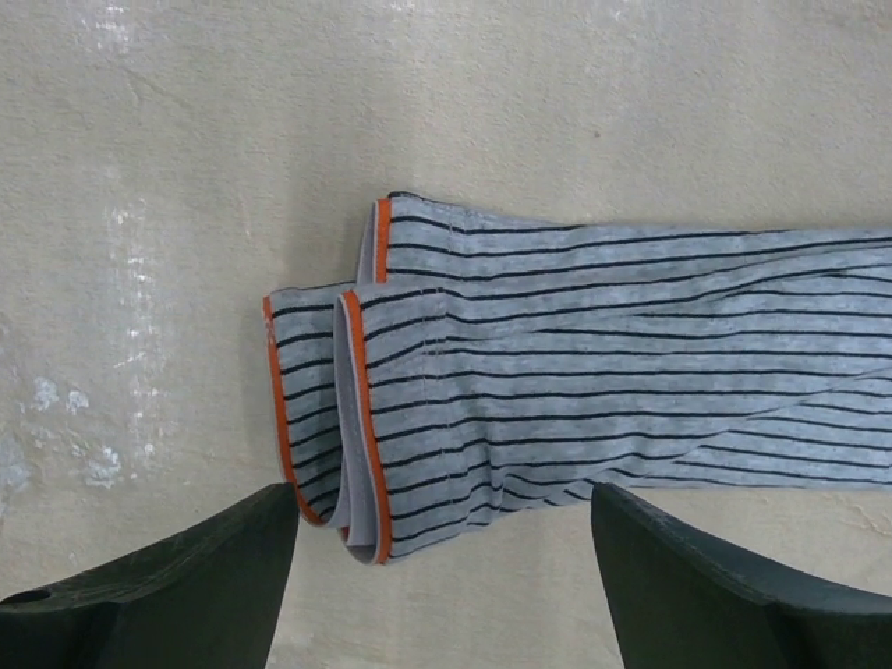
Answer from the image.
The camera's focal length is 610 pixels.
**Question:** How long is a straight line from the fingertips to the striped cloth at (566, 358)?
[1] 5.0 cm
[2] 9.7 cm
**Answer:** [1]

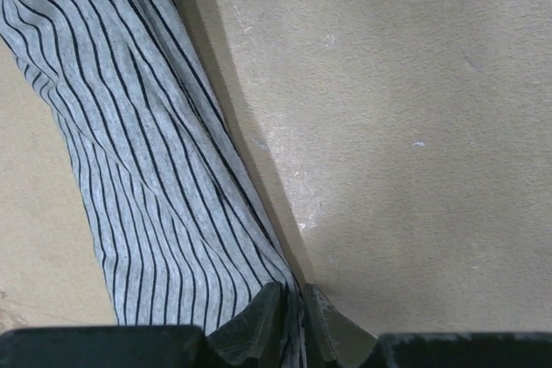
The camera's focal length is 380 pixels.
**Question:** How long is a straight line from the fingertips to the striped cloth at (91, 31)?
[1] 12.0 cm
[2] 5.6 cm
**Answer:** [1]

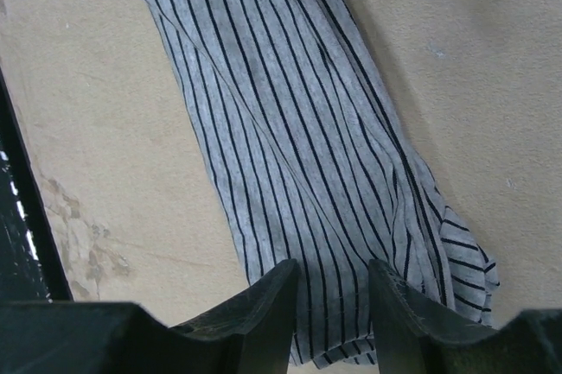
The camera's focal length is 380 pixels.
**Question:** How long is a straight line from the fingertips to the striped cloth at (334, 203)?
[1] 4.5 cm
[2] 8.4 cm
[3] 2.4 cm
**Answer:** [3]

